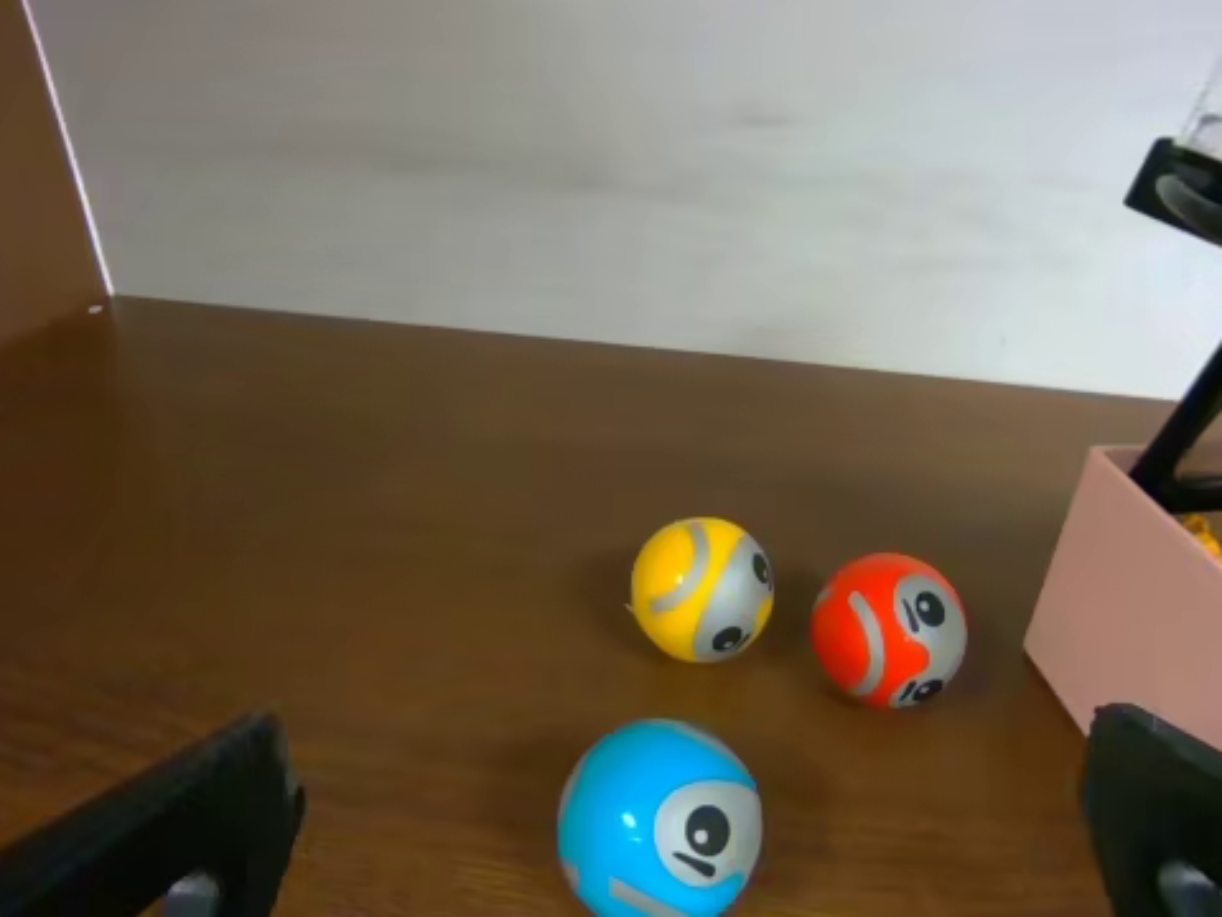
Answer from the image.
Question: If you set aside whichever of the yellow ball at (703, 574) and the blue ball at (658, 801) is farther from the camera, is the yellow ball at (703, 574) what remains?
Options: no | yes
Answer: no

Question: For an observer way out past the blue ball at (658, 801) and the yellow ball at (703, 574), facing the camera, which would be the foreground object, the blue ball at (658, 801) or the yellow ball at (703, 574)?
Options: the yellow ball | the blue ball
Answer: the yellow ball

